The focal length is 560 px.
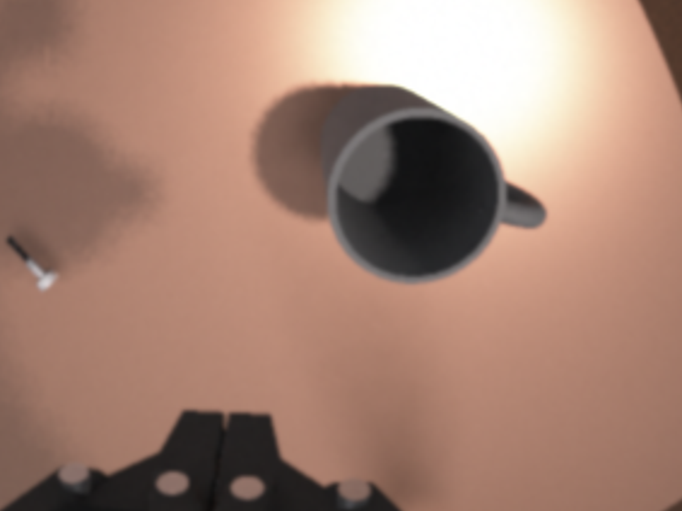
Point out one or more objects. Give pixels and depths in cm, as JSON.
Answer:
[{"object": "mug", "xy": [415, 186], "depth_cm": 30.0}, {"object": "bolt", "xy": [32, 266], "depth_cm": 29.7}]

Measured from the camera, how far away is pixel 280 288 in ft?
1.059

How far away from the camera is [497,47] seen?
0.277m

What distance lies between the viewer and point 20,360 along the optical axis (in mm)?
333

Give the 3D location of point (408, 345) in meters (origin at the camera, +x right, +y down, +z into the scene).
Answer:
(0.042, 0.056, 0.343)

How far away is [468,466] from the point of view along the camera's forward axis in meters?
0.388

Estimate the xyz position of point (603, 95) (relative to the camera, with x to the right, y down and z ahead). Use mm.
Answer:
(152, -90, 289)

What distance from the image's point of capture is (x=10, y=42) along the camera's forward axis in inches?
10.06

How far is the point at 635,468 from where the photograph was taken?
0.408 m

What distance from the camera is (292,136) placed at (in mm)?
289

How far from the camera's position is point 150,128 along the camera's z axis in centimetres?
28.2
